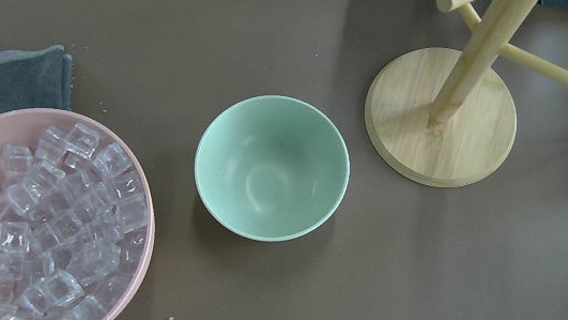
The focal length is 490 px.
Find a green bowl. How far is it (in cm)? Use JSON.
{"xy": [271, 163], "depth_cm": 47.4}
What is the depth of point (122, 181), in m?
0.40
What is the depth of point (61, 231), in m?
0.42
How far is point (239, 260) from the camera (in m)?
0.46
